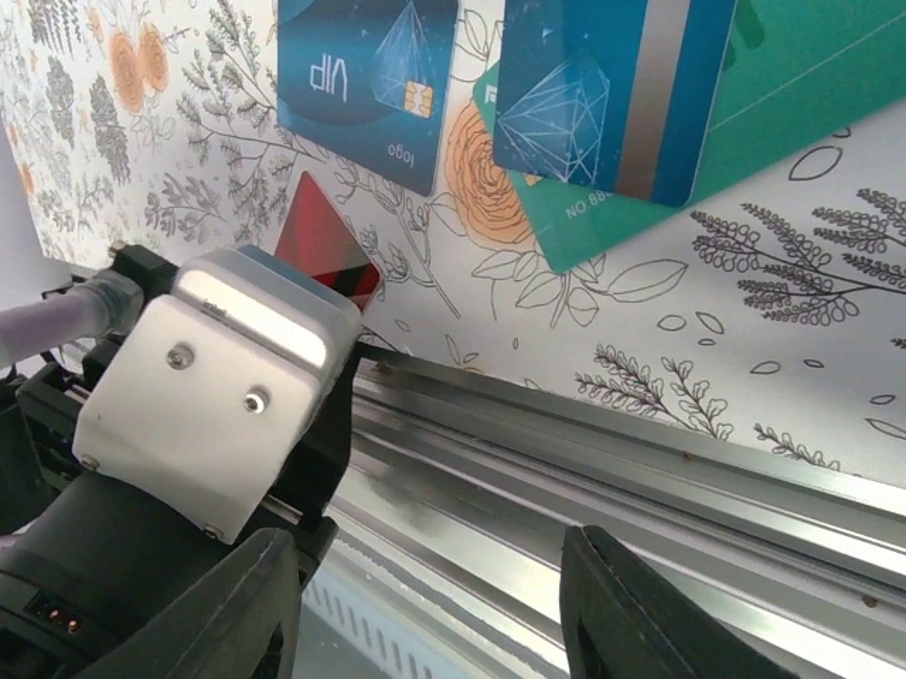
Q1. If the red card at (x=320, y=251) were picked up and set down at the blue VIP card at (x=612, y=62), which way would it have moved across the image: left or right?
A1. right

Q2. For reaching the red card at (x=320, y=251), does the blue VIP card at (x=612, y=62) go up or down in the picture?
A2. down

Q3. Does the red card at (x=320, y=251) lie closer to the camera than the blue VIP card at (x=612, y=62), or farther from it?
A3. farther

